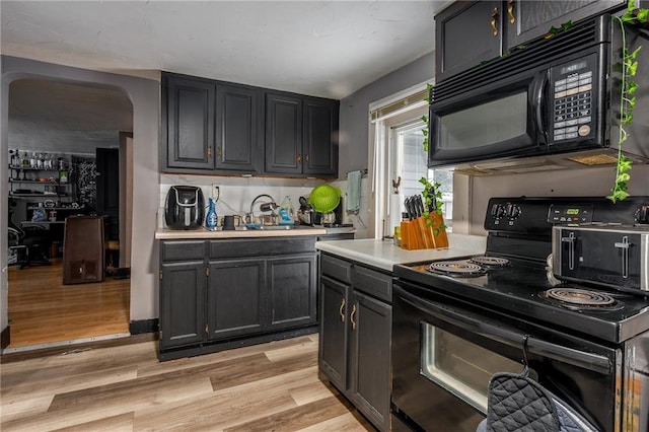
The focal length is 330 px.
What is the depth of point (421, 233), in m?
1.956
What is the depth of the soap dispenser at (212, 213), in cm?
302.3
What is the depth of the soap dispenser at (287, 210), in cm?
339.3
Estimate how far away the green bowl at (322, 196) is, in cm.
334.5
